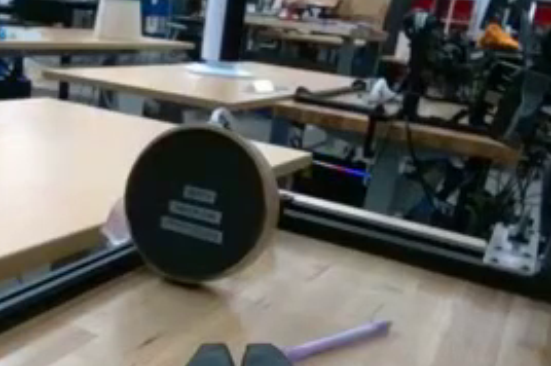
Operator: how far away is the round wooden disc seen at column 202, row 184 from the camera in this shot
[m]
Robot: Looks like 0.587 m.
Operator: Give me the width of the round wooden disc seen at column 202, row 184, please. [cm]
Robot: The round wooden disc seen at column 202, row 184: about 14.1 cm.
